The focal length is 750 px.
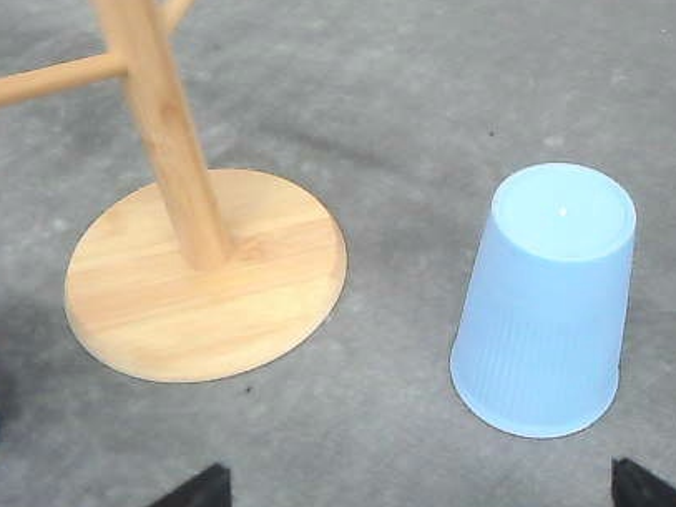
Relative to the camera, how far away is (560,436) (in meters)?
0.337

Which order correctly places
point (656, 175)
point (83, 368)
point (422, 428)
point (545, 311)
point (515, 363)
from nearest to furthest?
1. point (545, 311)
2. point (515, 363)
3. point (422, 428)
4. point (83, 368)
5. point (656, 175)

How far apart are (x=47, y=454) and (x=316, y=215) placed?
0.184m

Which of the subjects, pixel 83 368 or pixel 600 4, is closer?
pixel 83 368

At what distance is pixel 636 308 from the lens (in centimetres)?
38.6

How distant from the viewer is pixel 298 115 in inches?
20.57

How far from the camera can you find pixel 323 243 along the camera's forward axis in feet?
1.382

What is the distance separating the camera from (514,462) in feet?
1.088

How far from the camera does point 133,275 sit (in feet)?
1.362

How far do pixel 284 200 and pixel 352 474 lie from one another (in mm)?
176

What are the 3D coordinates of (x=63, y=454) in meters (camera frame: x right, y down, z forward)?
(-0.125, 0.093, 0.358)

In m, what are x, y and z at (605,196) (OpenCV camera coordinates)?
(0.106, -0.023, 0.291)

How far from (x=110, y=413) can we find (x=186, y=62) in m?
0.296

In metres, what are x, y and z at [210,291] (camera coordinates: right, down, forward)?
(-0.066, 0.020, 0.402)

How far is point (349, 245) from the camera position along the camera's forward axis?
1.426ft

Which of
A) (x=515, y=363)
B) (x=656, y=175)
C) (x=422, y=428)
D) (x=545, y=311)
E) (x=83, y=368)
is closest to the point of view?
(x=545, y=311)

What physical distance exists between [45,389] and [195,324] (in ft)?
0.252

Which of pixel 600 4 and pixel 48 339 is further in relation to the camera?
pixel 600 4

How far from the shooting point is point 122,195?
1.573ft

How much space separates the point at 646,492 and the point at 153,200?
38.4 cm

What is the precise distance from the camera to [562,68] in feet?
1.766

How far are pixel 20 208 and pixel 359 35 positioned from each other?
0.885 feet

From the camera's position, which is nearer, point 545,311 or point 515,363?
point 545,311
